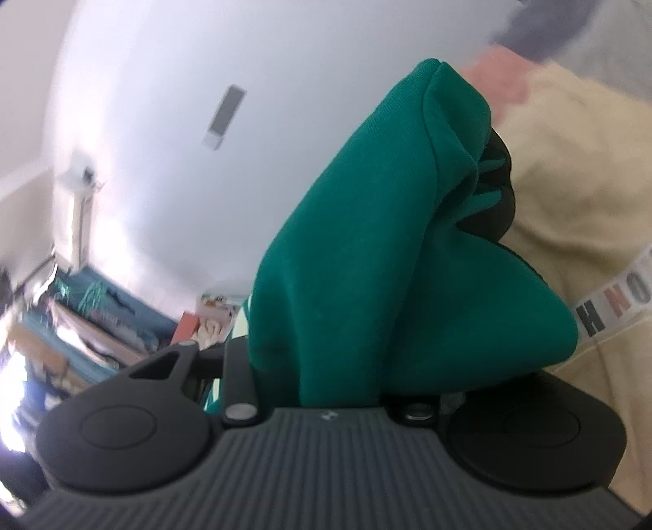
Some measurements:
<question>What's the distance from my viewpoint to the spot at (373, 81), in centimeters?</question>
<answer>The depth is 124.2 cm.</answer>
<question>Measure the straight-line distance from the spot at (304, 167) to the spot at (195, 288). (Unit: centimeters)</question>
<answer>That's roughly 110.0 cm.</answer>
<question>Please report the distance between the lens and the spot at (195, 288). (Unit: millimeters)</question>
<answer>Around 1871 mm.</answer>
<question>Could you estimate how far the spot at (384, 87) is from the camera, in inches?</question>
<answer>I'd say 49.4 in.</answer>
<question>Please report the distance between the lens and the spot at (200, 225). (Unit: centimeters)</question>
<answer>I'd say 163.8 cm.</answer>
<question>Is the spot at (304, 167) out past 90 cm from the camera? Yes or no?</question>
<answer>Yes</answer>
